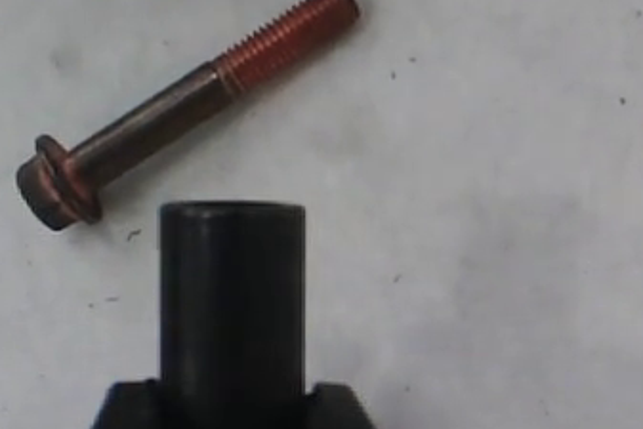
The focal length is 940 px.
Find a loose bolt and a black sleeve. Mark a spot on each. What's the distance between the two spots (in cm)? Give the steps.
Loose bolt: at (187, 107), depth ~ 18.5 cm
Black sleeve: at (231, 328), depth ~ 11.2 cm
Gap across the image ~ 3.5 cm
Depth gap = 18.5 - 11.2 = 7.3 cm
Distance = sqrt(gap across the image**2 + depth gap**2) = sqrt(3.5**2 + 7.3**2) = 8.1 cm
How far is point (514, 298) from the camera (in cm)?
16.7
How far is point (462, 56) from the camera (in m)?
0.18
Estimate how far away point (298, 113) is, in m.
0.18
